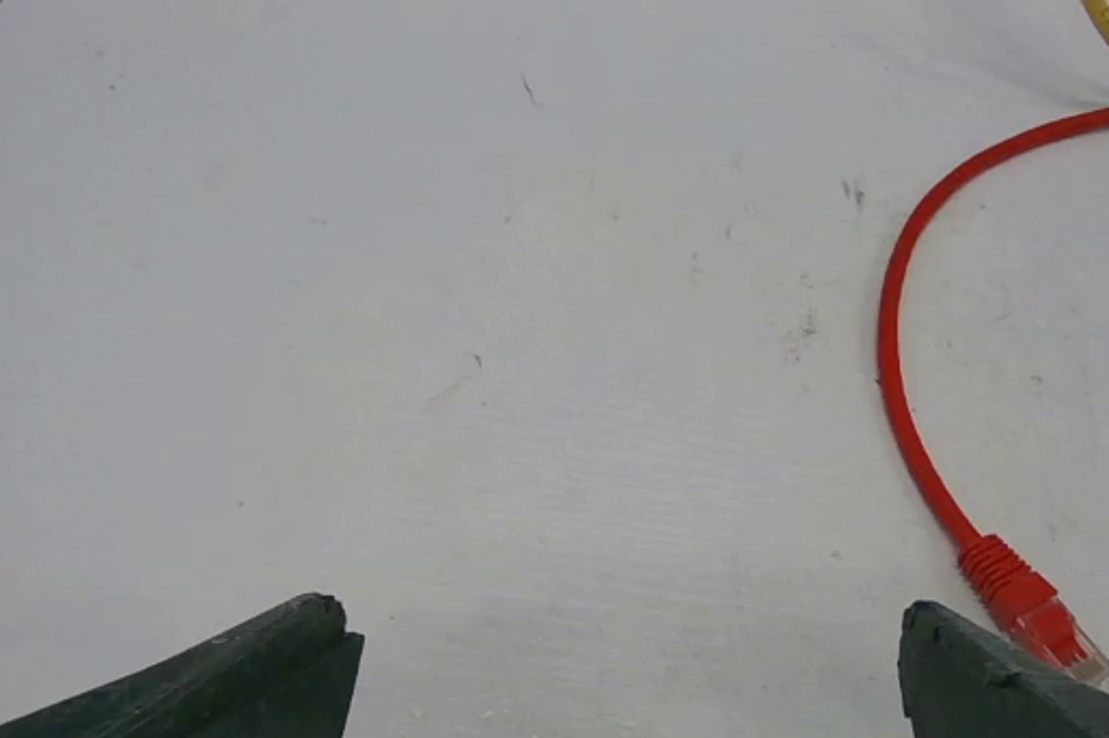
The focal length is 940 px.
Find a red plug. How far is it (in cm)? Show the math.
Location: (1017, 594)
Endpoints: (966, 546), (1100, 680)
Size in pixels = √((1100 - 966)² + (680 - 546)²) = 190 px
Physical size ≈ 4.4 cm
Distance = focal length × physical size / size in pixels = 940 × 4.4 / 190 = 21.8 cm
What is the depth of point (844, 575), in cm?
23.7
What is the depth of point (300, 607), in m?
0.13
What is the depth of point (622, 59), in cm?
33.3
